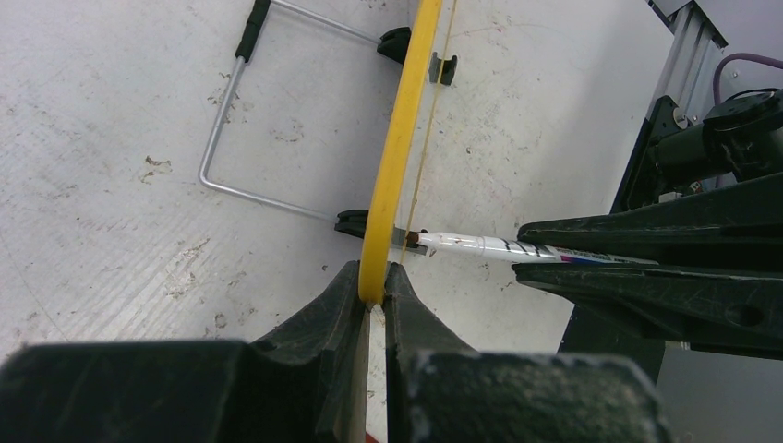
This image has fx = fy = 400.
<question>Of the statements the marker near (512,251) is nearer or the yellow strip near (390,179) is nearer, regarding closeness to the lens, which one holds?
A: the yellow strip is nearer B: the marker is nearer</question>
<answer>A: the yellow strip is nearer</answer>
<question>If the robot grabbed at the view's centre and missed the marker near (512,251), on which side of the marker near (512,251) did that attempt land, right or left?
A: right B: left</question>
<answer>B: left</answer>
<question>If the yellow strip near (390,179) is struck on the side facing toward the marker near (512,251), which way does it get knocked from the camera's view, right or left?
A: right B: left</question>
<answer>B: left</answer>
